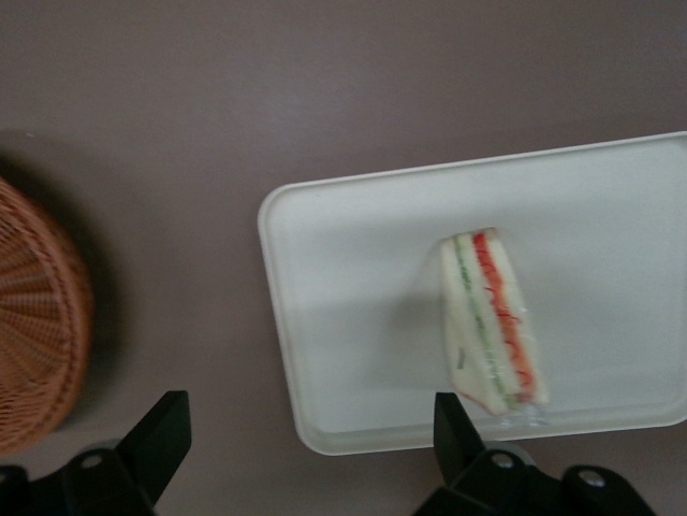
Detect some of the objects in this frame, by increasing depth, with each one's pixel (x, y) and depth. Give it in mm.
- wrapped sandwich: [493, 354]; 302 mm
- white plastic tray: [595, 237]; 354 mm
- brown wicker basket: [46, 299]; 377 mm

